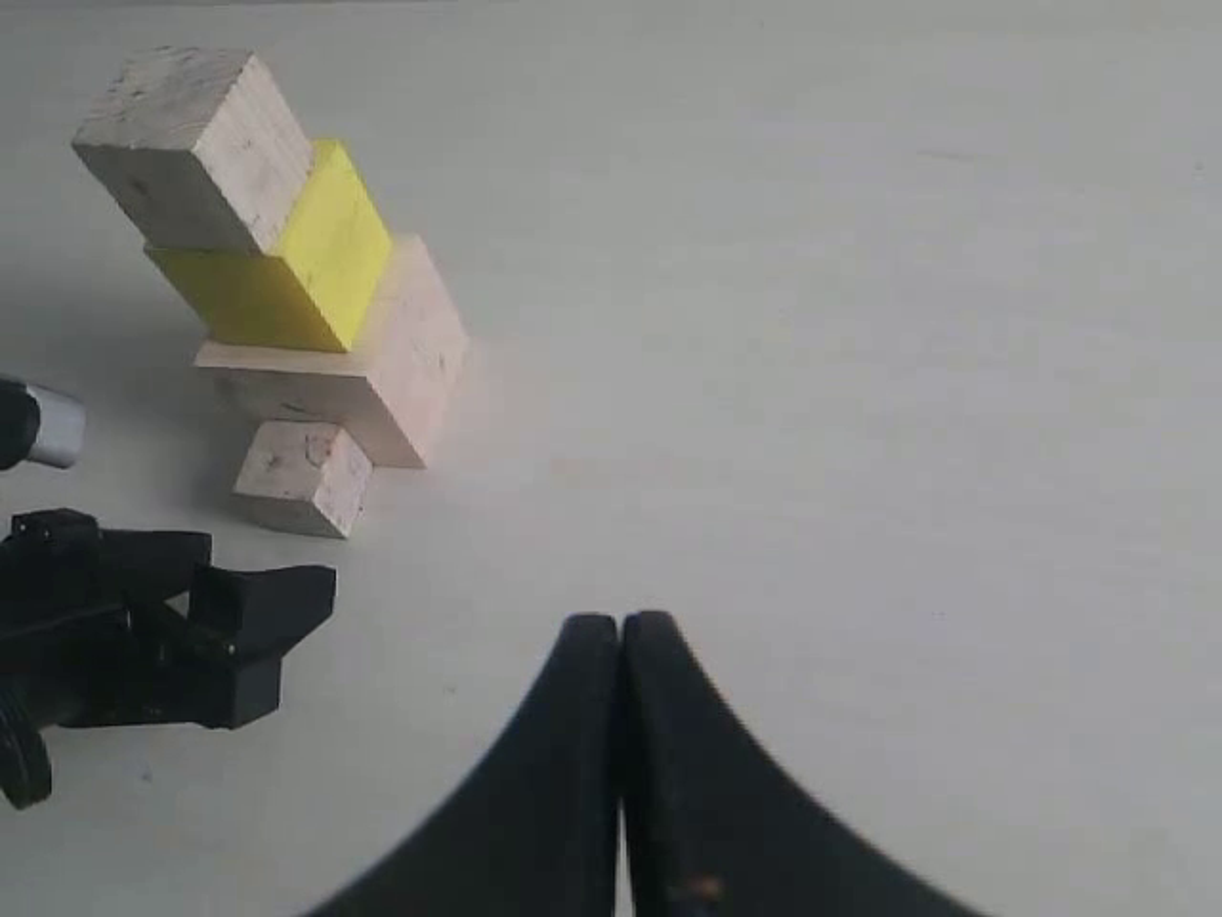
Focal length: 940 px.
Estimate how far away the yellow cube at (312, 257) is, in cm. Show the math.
True size ~ 8.2 cm
Opposite edges: (207, 324), (378, 217)
Size in the image = sqrt((378 - 207)**2 + (324 - 217)**2) = 202 px
Distance = focal length * true size / size in the image = 940 * 8.2 / 202 = 38.2 cm
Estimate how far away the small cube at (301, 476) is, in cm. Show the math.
True size ~ 5.3 cm
Opposite edges: (247, 459), (362, 495)
Size in the image = sqrt((362 - 247)**2 + (495 - 459)**2) = 121 px
Distance = focal length * true size / size in the image = 940 * 5.3 / 121 = 41.2 cm
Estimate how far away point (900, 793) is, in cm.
33.8
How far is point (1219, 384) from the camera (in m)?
0.40
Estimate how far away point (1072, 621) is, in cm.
35.8
